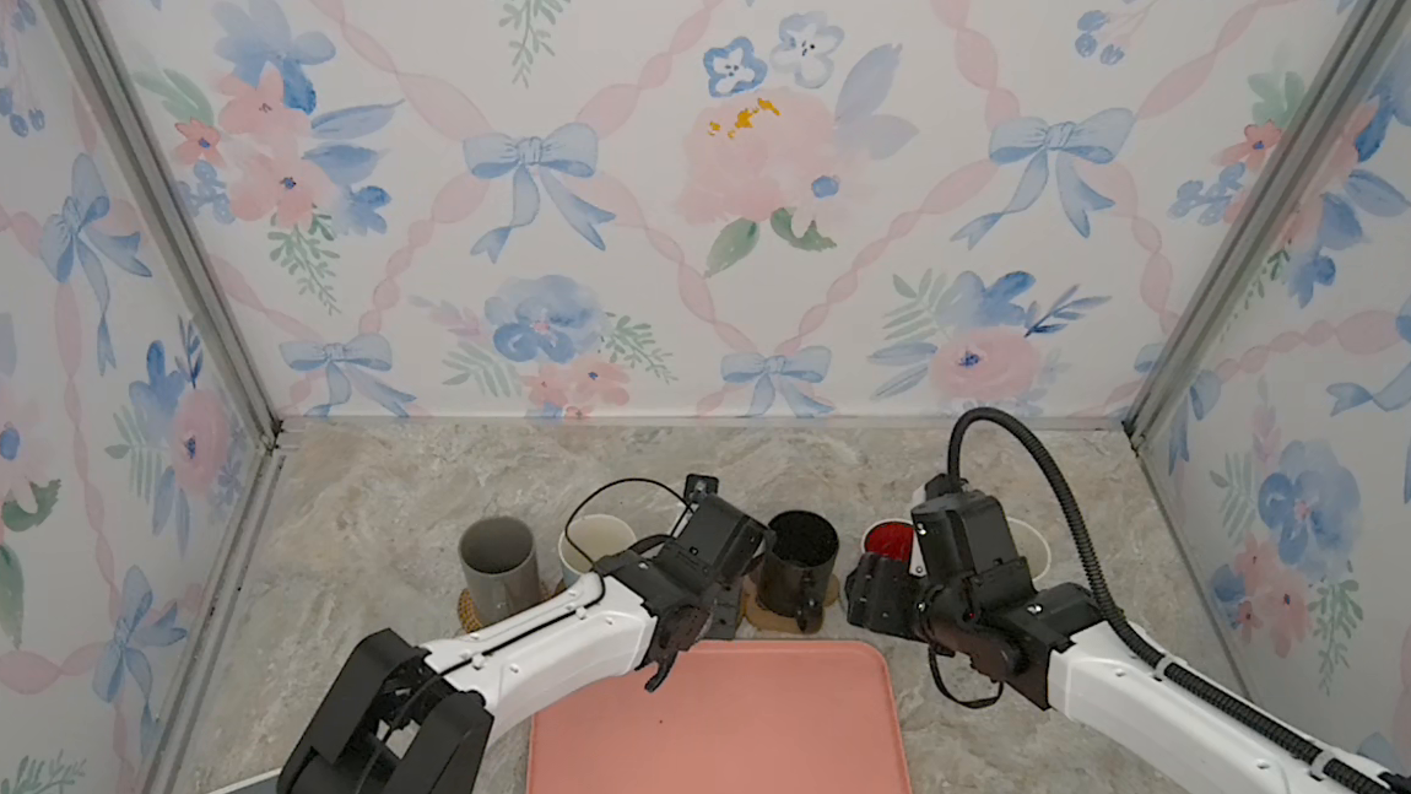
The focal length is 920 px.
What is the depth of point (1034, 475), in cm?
118.2
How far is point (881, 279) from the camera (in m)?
1.101
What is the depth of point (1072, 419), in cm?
125.8
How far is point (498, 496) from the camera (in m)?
1.153
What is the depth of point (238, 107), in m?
0.930
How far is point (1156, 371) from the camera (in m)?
1.191
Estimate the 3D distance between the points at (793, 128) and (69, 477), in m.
0.791
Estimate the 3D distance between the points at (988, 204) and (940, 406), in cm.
31.0
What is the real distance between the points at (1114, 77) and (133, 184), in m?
1.005
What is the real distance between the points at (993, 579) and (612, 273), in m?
0.615
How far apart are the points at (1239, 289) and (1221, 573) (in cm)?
33.6
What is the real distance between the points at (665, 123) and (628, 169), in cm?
6.6
